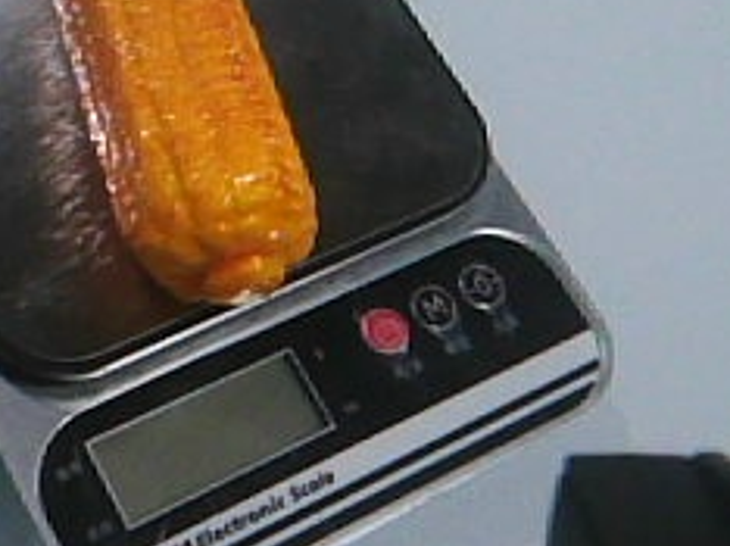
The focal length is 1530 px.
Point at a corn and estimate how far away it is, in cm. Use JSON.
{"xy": [185, 113], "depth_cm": 31.2}
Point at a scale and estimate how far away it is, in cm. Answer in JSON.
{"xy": [191, 450], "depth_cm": 33.5}
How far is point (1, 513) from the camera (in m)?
0.343
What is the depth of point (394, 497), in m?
0.341
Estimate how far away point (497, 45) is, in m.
0.434
